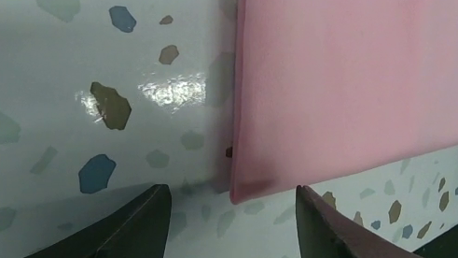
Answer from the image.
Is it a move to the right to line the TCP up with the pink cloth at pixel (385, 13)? yes
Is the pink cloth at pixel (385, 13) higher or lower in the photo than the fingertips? In the photo, the pink cloth at pixel (385, 13) appears higher than the fingertips.
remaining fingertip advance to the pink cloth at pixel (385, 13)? That'd be 8.3 centimeters.
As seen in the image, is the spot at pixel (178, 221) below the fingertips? Yes.
